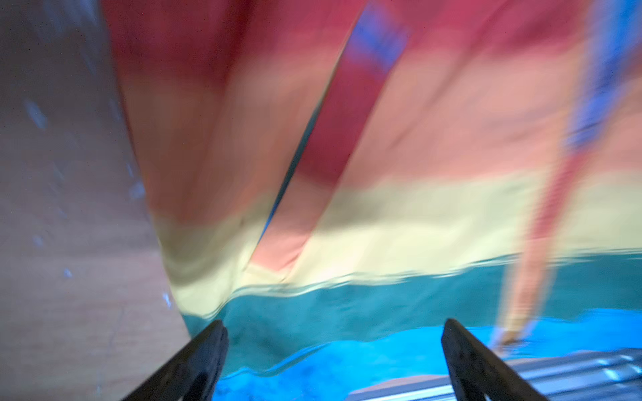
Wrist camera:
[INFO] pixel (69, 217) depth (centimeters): 11.6
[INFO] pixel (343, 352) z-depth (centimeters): 17.2
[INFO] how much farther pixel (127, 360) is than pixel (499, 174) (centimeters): 3.2
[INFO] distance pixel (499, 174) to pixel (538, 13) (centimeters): 6.8
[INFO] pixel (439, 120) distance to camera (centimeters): 10.8
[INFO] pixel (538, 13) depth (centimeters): 9.5
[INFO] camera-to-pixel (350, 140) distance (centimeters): 11.1
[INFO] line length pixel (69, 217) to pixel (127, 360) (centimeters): 10.3
